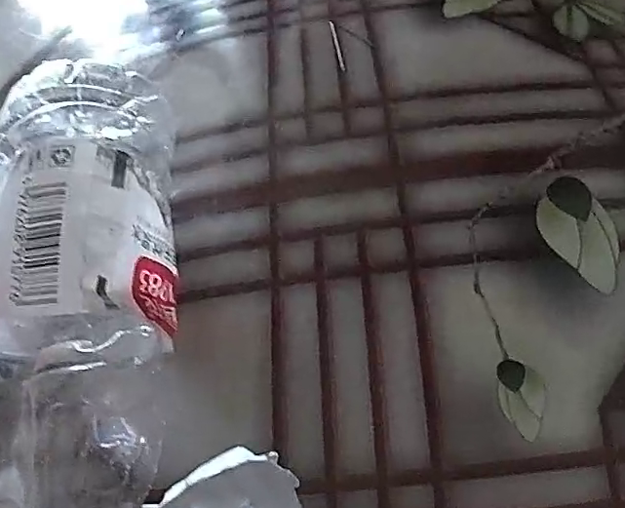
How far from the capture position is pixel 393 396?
0.161m

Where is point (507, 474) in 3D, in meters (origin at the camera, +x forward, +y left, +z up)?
(0.143, -0.052, -0.055)

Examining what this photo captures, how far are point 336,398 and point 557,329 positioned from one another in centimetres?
6.7

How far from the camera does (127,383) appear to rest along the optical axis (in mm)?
151

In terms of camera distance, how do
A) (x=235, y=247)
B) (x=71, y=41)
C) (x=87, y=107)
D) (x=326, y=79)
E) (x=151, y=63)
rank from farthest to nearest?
(x=71, y=41)
(x=151, y=63)
(x=326, y=79)
(x=235, y=247)
(x=87, y=107)

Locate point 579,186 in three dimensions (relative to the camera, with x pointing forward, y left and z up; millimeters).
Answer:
(186, -88, 27)

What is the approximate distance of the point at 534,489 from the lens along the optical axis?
0.139 metres

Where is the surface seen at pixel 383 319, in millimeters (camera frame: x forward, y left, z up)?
(174, -21, -19)

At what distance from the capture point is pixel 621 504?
0.131 meters

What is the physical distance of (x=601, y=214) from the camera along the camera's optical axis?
0.587ft

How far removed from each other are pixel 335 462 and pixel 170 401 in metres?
0.056

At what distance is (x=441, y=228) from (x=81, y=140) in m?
0.111

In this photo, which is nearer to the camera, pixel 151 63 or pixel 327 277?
pixel 327 277

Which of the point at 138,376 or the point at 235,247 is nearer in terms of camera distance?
the point at 138,376

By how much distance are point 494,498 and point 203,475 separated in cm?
7.8

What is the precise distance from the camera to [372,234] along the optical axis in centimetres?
19.1

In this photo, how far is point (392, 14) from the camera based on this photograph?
0.255m

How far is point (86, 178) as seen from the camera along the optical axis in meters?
0.155

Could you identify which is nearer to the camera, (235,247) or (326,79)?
(235,247)

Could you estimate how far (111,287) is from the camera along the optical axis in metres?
0.150

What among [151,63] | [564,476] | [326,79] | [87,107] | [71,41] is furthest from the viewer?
[71,41]

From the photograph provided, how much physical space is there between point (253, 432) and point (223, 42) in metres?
0.187

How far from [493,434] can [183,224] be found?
0.416 feet
